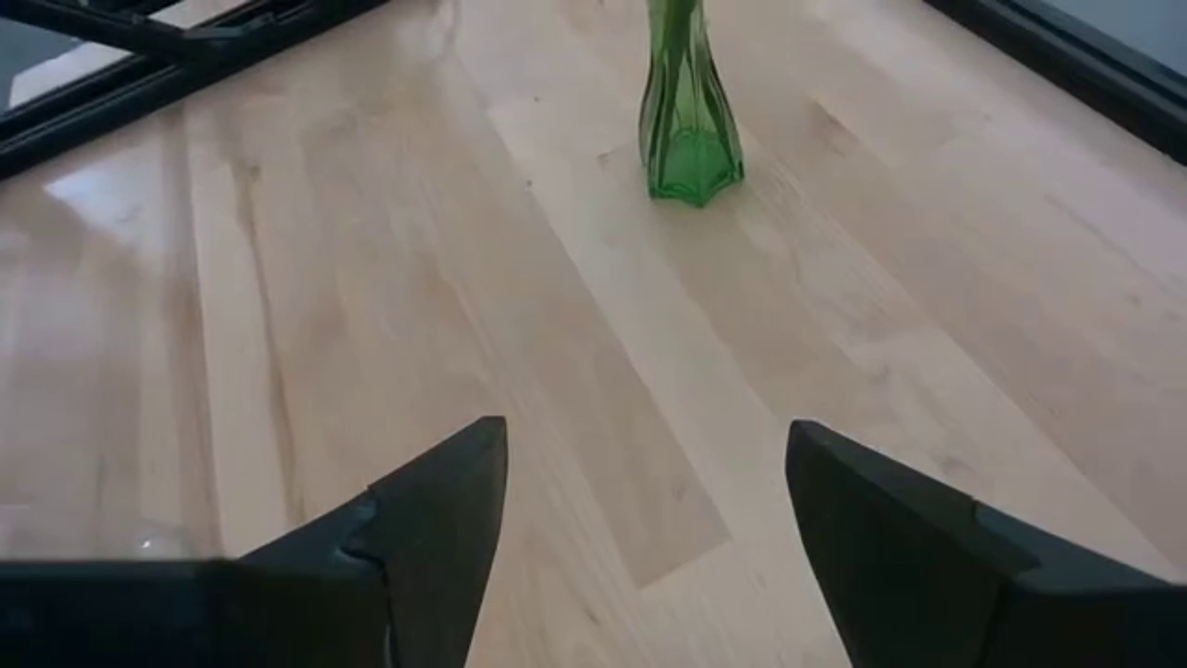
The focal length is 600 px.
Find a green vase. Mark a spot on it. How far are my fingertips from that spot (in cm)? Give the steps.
Where the fingertips would meet: pixel (655, 440), depth ≈ 10.9 cm
Green vase: pixel (690, 145), depth ≈ 35.0 cm
Forward = object depth − fingertip depth = 35.0 − 10.9 = 24.1 cm
Right of the fingertips ≈ 4.4 cm
Down from the fingertips ≈ -13.2 cm
Total distance = √(forward² + right² + down²) = √(24.1² + 4.4² + (-13.2)²) = 27.8 cm
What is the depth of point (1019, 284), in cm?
30.8
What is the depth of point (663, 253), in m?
0.36
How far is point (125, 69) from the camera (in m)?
0.55
